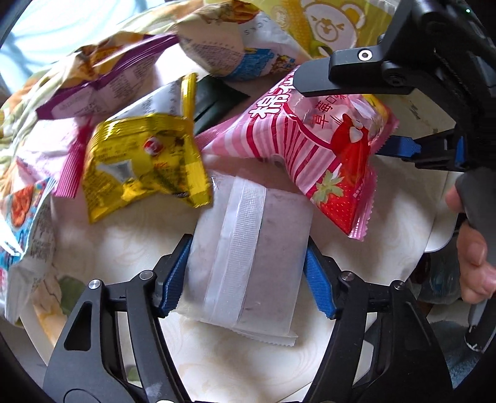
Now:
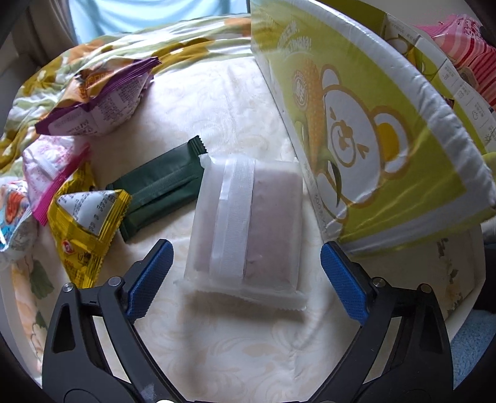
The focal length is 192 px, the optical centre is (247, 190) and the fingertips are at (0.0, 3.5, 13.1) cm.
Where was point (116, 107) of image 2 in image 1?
[129, 83]
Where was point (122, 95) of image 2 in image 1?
[137, 72]
